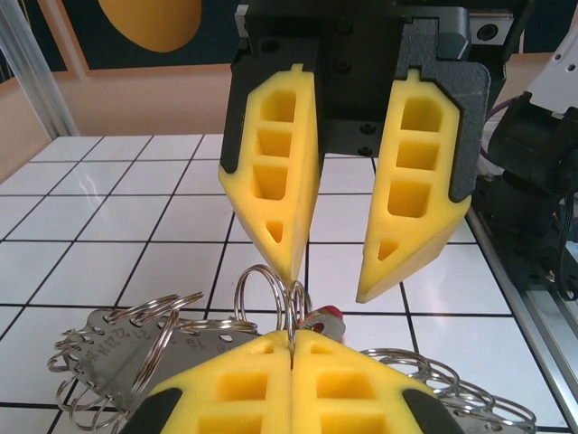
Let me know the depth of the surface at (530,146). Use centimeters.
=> The surface at (530,146) sits about 34.0 centimeters away.
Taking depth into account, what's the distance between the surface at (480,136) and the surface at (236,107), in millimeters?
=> Around 72 millimeters.
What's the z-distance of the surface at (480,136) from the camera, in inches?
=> 3.8 inches, roughly.
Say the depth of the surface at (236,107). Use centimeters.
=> Its depth is about 11.1 centimeters.
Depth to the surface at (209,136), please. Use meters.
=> It's 0.667 meters away.
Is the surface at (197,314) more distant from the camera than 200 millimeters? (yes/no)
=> Yes
